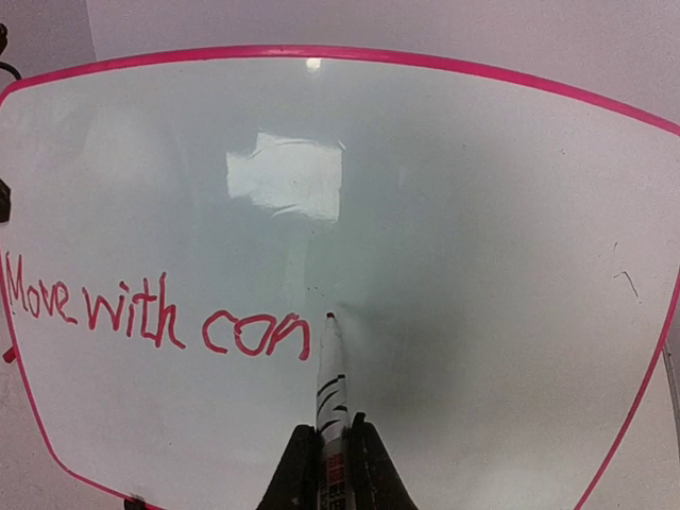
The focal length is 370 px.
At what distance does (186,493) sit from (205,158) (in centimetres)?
22.7

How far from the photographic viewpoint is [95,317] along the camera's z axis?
0.18 metres

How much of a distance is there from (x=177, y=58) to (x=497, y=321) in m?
0.20

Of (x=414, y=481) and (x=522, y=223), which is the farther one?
(x=414, y=481)

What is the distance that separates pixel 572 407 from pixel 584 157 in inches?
5.58

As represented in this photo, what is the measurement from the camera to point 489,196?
0.15 m

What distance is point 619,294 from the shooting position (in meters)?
0.15

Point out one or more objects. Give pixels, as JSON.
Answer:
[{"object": "white marker", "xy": [332, 373]}]

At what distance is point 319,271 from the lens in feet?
0.53

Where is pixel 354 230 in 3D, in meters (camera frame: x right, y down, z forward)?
(0.010, -0.012, 0.156)

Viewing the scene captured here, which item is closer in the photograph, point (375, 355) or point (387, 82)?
point (387, 82)

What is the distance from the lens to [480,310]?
0.16 m

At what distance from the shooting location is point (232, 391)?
7.20 inches

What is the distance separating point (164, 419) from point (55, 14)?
0.26 m

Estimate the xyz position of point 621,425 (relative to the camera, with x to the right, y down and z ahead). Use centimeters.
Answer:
(19.4, 11.2, 17.5)

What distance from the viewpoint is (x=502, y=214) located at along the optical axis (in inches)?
5.89

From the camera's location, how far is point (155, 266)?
168 mm

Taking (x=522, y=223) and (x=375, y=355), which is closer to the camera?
(x=522, y=223)
